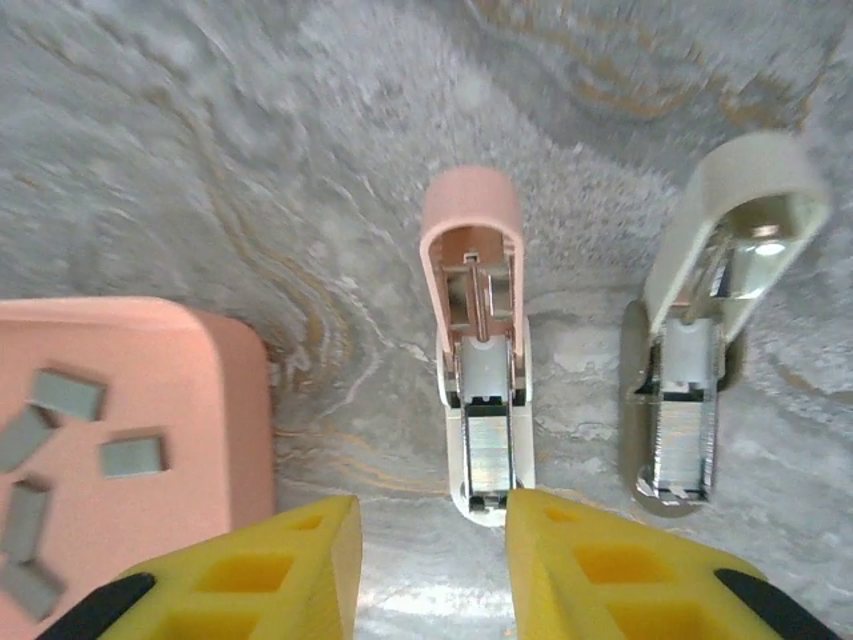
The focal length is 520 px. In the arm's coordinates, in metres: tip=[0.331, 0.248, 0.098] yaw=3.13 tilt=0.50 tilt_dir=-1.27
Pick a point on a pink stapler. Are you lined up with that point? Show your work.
Pink stapler: pixel (476, 387)
Going straight down, the gripper lands at: (467, 444)
Error right in the image ≈ 0.003 m
Error up in the image ≈ 0.017 m
Image right, in the arm's axes = (cos(yaw), sin(yaw)) = (cos(3.13), sin(3.13)) = (-1.000, 0.012)
Image up, in the arm's axes = (-sin(yaw), cos(yaw)) = (-0.012, -1.000)
Move = error right × image right + error up × image up = 0.003 × (-1.000, 0.012) + 0.017 × (-0.012, -1.000) = (-0.003, -0.017) m
Goal = tip + move = (0.331, 0.248) + (-0.003, -0.017) = (0.328, 0.231) m
Length of the move = √((-0.003)² + (-0.017)²) = 0.017 m
Lined up (within 0.02 m)? 0.017 < 0.02, so yes
